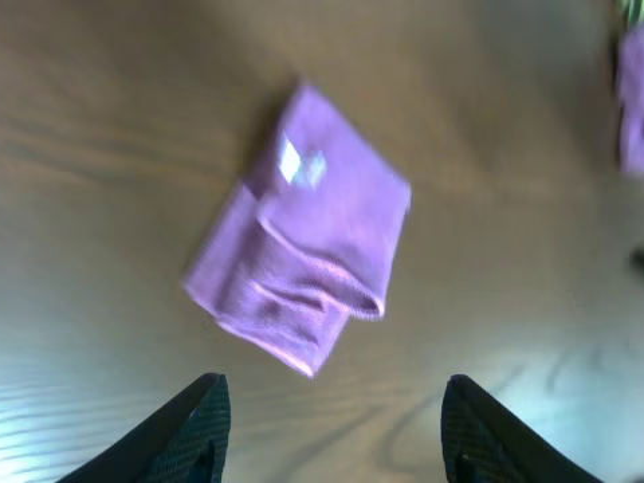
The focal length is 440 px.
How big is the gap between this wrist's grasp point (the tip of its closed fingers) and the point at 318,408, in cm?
26.0

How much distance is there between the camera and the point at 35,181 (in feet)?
0.823

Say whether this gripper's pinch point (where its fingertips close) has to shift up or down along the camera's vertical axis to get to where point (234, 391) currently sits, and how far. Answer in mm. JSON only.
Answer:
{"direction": "down", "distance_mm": 71}

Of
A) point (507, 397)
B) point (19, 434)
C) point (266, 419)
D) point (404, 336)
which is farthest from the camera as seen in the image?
point (507, 397)

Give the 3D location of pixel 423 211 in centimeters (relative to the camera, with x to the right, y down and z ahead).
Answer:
(9.2, -2.7, 39.3)

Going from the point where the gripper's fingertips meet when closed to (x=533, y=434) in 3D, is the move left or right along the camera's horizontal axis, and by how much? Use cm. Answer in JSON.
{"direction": "right", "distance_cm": 3.2}

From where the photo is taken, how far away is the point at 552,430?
0.480 m

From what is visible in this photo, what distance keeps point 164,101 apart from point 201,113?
0.025 meters

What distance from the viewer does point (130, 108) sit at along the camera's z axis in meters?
0.276

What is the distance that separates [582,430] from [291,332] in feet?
1.411

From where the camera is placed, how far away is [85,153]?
10.38 inches

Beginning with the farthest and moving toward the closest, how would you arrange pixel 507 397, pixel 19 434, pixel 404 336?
pixel 507 397 → pixel 404 336 → pixel 19 434

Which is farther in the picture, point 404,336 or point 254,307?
point 404,336

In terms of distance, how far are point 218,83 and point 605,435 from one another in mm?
601

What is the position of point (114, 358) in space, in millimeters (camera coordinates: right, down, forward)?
(-127, 72, 269)

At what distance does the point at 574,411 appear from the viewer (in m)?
0.503

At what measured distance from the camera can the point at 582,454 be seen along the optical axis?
0.509 m

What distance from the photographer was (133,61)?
27.8 cm

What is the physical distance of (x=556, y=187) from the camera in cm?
49.3

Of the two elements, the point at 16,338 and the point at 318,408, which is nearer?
the point at 16,338

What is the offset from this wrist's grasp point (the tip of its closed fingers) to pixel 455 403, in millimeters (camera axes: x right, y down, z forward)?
(25, -2, -11)

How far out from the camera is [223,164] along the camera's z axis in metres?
0.305

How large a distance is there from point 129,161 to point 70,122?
0.038 metres

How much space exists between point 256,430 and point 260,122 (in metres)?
0.222

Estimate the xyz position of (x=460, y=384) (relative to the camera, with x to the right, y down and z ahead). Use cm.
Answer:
(2.8, 2.8, 8.6)

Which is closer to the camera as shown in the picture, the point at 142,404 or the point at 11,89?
the point at 11,89

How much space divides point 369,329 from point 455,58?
0.272 metres
